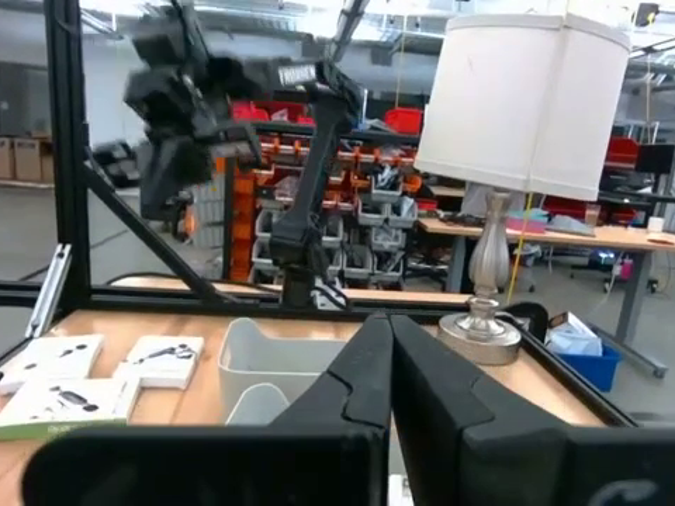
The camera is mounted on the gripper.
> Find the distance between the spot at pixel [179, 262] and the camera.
0.74 m
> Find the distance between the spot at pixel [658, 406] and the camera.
2.17 m
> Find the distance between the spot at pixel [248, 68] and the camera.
0.55 m
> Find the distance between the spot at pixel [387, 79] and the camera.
4.66 m
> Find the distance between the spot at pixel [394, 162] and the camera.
2.24 m
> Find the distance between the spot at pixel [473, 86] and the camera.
0.57 m
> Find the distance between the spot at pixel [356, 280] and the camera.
2.33 m
